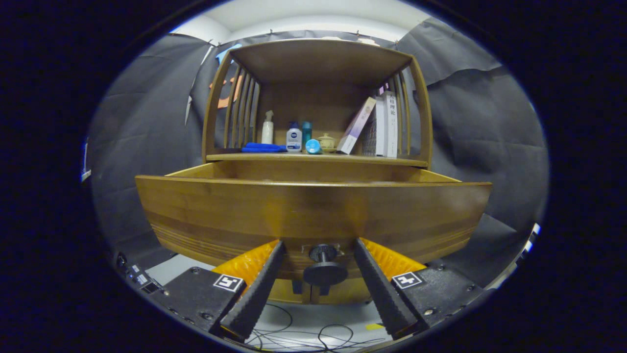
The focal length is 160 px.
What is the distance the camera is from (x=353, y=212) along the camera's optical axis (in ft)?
0.442

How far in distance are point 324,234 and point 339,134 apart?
1.855 feet

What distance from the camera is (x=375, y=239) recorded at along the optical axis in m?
0.145

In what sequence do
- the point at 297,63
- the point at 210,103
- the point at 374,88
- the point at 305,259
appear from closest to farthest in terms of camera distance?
1. the point at 305,259
2. the point at 210,103
3. the point at 297,63
4. the point at 374,88

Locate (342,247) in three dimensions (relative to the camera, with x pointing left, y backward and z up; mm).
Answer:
(-25, -146, -81)

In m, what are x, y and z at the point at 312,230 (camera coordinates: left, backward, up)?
(0.005, -0.138, -0.055)

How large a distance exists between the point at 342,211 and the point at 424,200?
0.299 feet

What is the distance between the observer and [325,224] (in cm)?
13.7

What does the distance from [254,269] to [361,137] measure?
2.171 ft

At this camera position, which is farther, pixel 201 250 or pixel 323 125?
pixel 323 125

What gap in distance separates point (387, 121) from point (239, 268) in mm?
557

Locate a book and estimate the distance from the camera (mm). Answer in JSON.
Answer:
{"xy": [356, 126], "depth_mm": 459}

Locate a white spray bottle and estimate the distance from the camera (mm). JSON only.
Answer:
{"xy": [267, 128], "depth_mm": 574}

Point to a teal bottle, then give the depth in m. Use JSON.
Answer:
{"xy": [306, 131], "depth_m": 0.599}

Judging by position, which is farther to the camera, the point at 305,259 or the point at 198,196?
the point at 305,259

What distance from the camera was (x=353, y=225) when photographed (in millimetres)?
138

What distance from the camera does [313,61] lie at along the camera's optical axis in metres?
0.394

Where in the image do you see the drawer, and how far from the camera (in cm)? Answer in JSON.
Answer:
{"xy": [313, 211], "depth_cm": 13.3}

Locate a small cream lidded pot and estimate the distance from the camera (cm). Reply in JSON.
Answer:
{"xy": [325, 142], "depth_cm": 56.0}

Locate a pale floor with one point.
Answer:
(294, 318)

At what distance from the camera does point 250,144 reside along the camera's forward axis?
499mm

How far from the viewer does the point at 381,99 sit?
464 millimetres

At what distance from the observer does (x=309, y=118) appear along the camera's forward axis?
2.016ft
